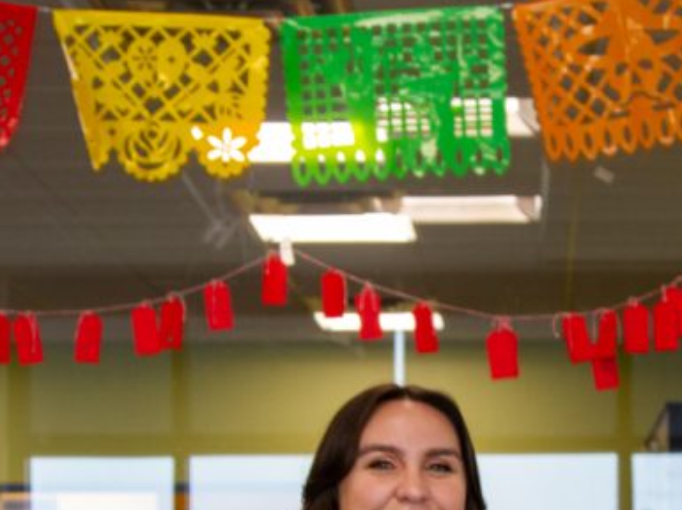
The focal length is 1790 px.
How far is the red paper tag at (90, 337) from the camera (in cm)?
371.5
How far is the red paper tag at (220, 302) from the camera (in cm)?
371.1
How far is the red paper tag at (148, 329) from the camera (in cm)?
349.4
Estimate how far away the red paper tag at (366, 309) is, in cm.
365.6
